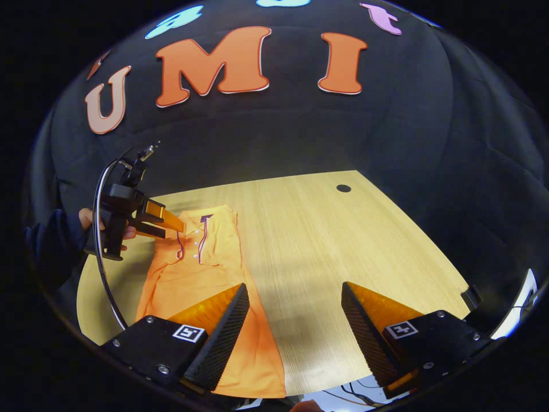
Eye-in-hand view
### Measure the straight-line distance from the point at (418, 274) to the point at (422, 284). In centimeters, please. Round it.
3 cm

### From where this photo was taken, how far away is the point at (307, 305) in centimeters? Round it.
27 cm

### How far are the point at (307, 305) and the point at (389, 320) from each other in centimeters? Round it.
24 cm

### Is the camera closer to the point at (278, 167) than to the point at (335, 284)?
no

